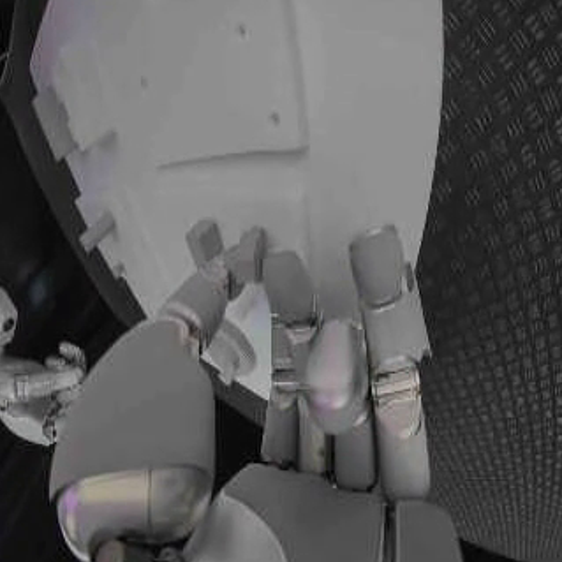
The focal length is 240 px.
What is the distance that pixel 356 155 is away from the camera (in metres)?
0.10

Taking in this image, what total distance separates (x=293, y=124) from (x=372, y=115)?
0.03 metres

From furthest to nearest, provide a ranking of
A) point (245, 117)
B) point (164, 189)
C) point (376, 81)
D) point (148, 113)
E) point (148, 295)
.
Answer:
point (148, 295) > point (164, 189) > point (148, 113) > point (245, 117) > point (376, 81)

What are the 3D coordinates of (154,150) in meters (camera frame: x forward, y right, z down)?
(0.136, -0.080, -0.071)

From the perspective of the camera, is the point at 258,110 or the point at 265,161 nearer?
the point at 258,110

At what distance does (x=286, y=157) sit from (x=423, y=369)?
13.3 centimetres

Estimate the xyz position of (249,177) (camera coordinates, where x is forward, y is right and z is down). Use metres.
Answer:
(0.129, -0.017, -0.046)

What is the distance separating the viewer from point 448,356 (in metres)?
0.12

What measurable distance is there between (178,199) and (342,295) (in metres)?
0.12

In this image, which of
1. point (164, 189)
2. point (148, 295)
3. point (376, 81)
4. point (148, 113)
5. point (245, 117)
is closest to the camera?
point (376, 81)

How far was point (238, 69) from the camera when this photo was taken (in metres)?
0.09

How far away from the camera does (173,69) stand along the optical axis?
0.10 meters

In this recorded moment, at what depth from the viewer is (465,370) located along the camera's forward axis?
11.3 cm

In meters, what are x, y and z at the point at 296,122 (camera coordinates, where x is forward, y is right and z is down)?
(0.093, 0.007, -0.053)

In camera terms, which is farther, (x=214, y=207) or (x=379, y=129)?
(x=214, y=207)

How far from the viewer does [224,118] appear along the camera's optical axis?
10.5 cm

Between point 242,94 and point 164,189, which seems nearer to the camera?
point 242,94

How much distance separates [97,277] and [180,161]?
43.6cm

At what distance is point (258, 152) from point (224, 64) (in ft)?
0.13

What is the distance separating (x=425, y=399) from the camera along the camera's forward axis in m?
0.15

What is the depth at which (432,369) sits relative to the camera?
129 mm

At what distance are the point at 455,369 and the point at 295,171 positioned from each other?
127 millimetres

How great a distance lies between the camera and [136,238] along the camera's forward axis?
21.7 centimetres
